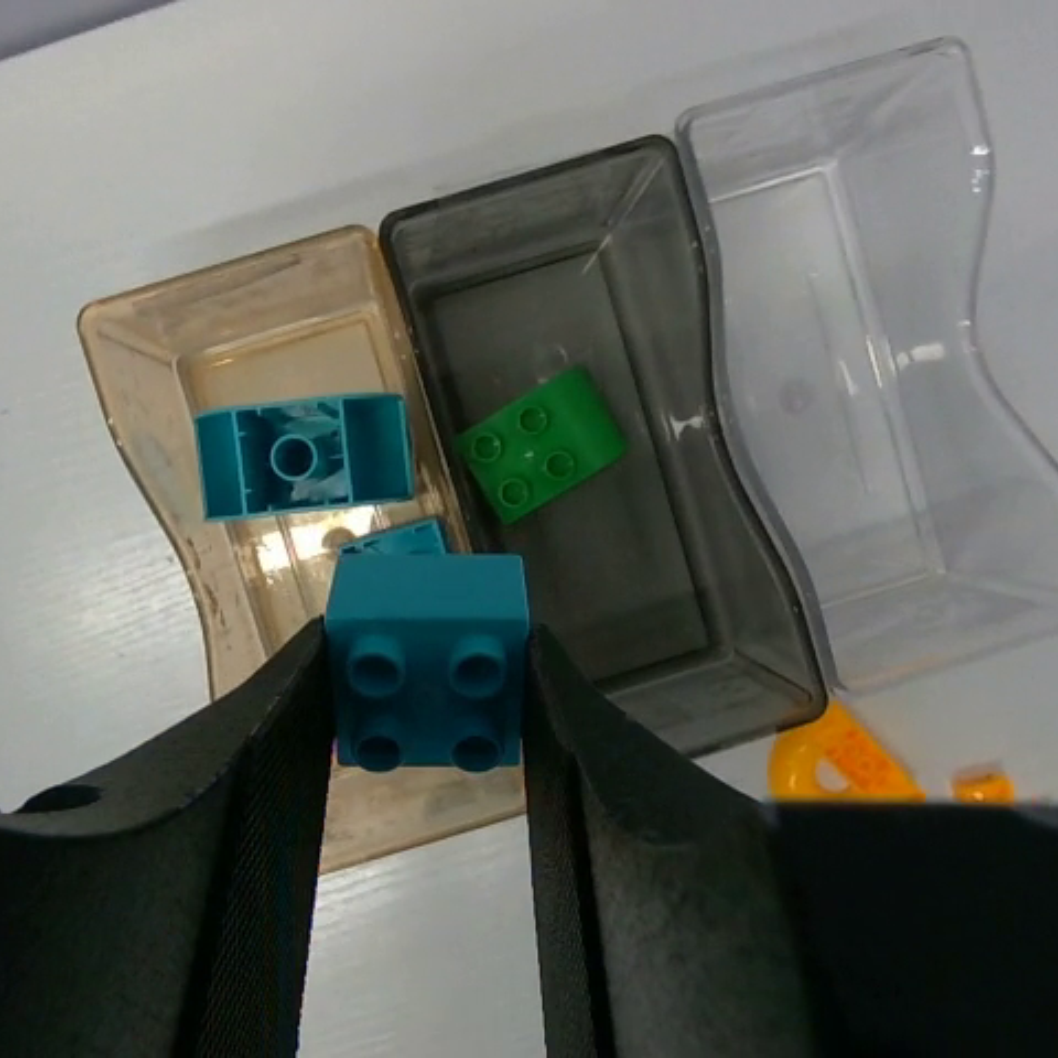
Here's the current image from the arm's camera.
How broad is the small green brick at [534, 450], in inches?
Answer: I'd say 1.2 in.
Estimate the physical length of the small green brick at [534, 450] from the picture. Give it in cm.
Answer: Roughly 4.6 cm.
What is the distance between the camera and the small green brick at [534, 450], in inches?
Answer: Its depth is about 10.5 in.
